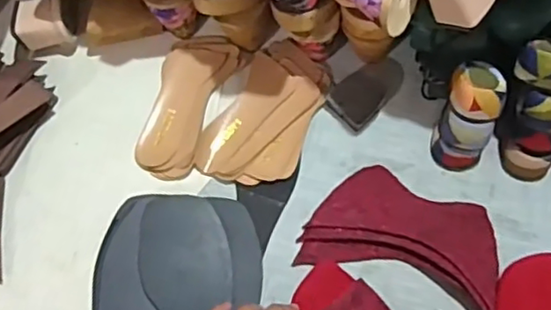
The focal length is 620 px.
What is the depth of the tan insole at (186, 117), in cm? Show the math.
Opposite edges: (218, 36), (149, 173)
Real span ≈ 17.8 cm
Span in pixels = √((218 - 149)² + (173 - 36)²) = 153 px
Distance = focal length · real span / span in pixels = 620 · 17.8 / 153 = 72.1 cm
